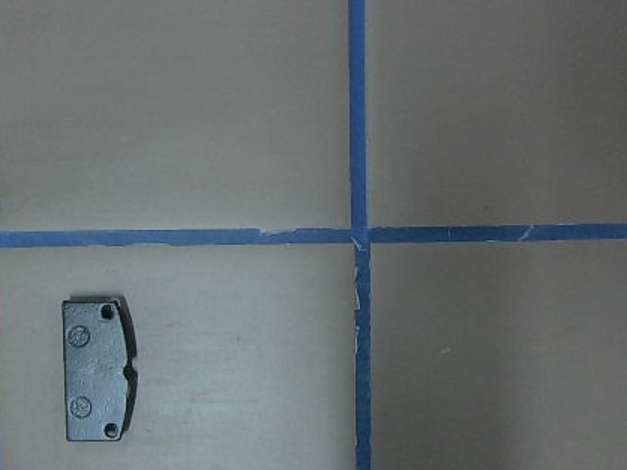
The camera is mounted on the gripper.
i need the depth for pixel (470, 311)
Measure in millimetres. I'd say 434mm.
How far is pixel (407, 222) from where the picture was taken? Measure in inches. Maybe 17.1in.
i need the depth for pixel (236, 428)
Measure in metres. Somewhere near 0.443m.
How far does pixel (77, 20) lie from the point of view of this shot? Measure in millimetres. 437mm, roughly.
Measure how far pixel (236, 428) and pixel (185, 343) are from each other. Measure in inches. Roughly 2.5in in a straight line.
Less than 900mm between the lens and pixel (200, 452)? yes
